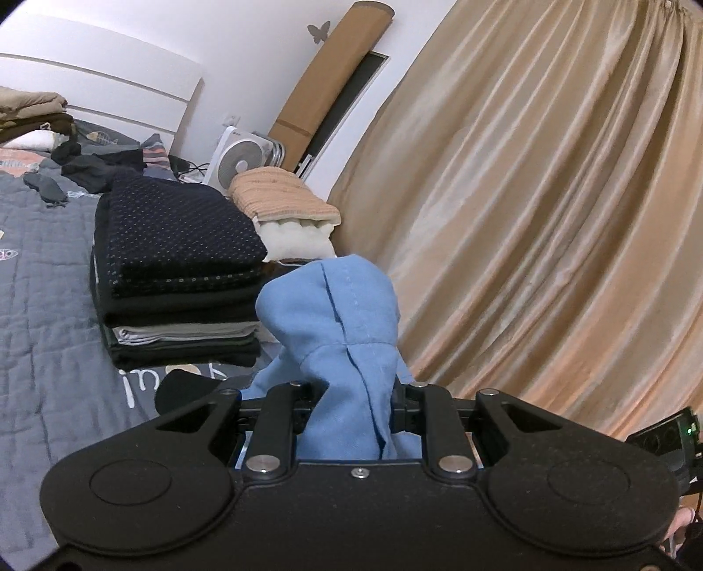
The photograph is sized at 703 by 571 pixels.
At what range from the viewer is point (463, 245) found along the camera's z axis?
1.056 meters

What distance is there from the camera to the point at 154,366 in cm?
39.1

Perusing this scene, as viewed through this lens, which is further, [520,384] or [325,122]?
[325,122]

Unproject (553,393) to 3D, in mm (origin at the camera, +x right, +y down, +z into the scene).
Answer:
(589, 315, 837)

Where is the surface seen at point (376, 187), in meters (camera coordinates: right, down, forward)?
(0.067, -0.417, 1.292)

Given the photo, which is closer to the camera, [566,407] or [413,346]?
[566,407]

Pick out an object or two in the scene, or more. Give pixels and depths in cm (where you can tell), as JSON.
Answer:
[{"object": "light blue garment", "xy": [338, 316], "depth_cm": 11.0}, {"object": "grey quilted bed", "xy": [44, 307]}, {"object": "gold curtain", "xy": [549, 198], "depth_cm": 89.0}, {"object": "beige padded cushion", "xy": [289, 207], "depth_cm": 123.1}, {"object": "white fan", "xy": [237, 162], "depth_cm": 136.9}]

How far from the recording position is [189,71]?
112.0 centimetres

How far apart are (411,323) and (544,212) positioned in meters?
0.591

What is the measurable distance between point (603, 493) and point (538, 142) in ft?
3.813

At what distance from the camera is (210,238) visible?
0.404 metres

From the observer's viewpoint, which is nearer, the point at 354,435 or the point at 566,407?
the point at 354,435

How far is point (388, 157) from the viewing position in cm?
127.0

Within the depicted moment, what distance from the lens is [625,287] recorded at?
73.2 centimetres

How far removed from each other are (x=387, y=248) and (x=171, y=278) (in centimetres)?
93.9

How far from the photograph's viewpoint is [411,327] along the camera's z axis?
1.141 metres

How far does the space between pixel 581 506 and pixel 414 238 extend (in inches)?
45.52

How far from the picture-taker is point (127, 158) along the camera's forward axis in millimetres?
974
